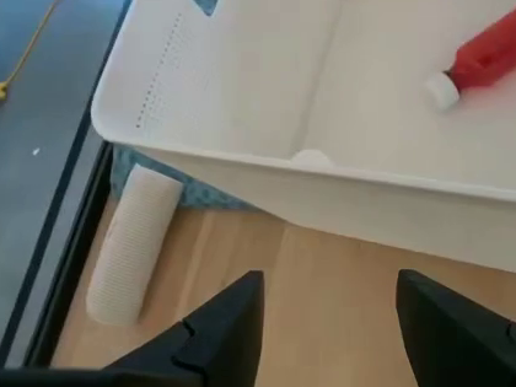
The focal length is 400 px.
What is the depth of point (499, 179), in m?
0.318
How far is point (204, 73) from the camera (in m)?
0.262
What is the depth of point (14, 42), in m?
2.459
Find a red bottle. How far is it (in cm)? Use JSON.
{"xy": [496, 53], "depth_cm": 32.2}
